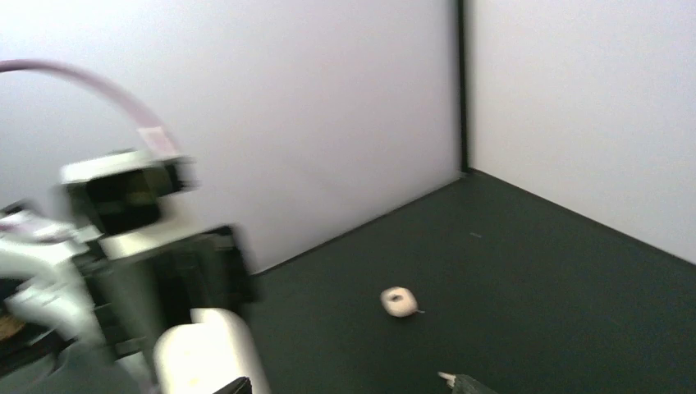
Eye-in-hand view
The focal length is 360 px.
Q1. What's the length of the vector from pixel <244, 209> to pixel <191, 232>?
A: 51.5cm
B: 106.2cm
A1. A

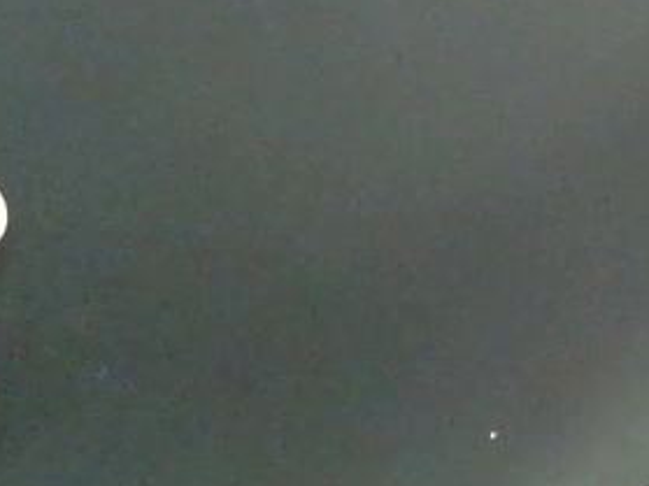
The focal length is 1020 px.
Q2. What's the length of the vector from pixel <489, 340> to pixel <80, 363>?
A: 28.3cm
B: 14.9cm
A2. B

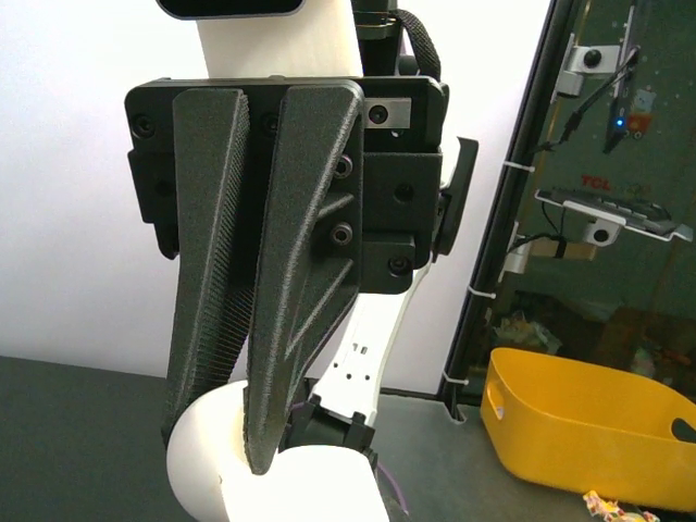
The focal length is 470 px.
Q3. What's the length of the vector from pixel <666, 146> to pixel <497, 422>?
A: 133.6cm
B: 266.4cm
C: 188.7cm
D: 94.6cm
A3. B

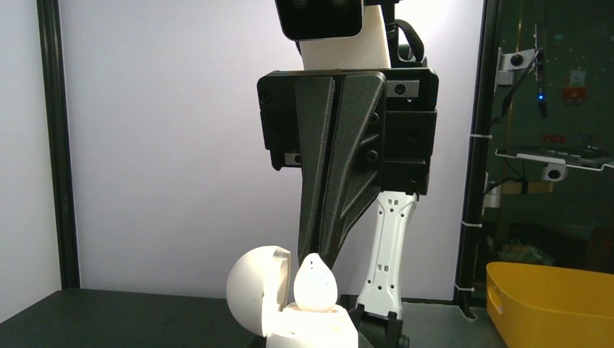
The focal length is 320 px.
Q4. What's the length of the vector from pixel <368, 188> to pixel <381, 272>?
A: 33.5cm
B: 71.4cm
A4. A

